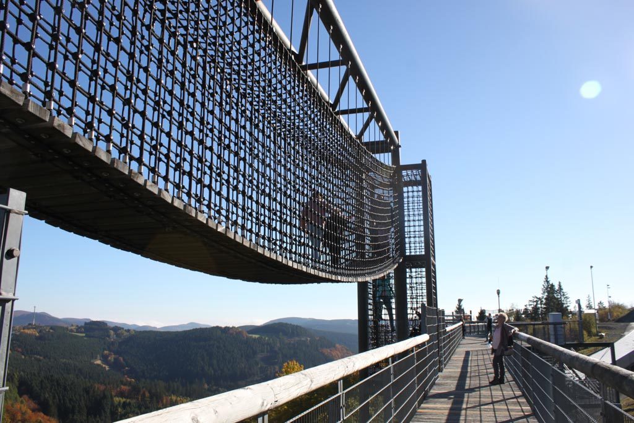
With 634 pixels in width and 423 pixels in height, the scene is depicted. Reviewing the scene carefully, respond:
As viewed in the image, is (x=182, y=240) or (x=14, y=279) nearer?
(x=14, y=279)

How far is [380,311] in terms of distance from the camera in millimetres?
12922

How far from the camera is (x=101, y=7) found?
3.00 metres

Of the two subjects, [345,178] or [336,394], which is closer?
[336,394]

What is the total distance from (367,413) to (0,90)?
9.11 ft

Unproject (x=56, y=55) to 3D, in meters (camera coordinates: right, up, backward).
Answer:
(-1.20, 0.72, -2.55)

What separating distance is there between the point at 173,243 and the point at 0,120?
1.88 m

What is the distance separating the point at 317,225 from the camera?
652 centimetres

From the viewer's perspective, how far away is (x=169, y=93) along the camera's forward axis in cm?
361

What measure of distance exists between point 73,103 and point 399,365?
3724mm

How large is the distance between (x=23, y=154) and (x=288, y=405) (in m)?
31.0

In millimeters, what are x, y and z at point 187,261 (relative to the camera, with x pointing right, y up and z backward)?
(-1106, -428, -4711)

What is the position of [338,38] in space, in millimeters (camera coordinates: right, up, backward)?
(289, 2347, -7480)

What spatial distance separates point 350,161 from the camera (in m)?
8.62

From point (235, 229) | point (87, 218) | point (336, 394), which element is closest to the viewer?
point (336, 394)

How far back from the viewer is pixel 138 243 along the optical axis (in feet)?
13.1

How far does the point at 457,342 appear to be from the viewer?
18.2 metres

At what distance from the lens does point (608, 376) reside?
7.07 feet

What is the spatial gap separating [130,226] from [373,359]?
1749 millimetres

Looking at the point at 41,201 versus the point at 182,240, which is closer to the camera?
the point at 41,201

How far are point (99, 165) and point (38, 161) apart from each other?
10.7 inches

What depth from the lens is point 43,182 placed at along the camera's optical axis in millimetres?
2775

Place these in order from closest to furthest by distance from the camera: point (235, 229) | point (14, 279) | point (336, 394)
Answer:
point (14, 279) < point (336, 394) < point (235, 229)
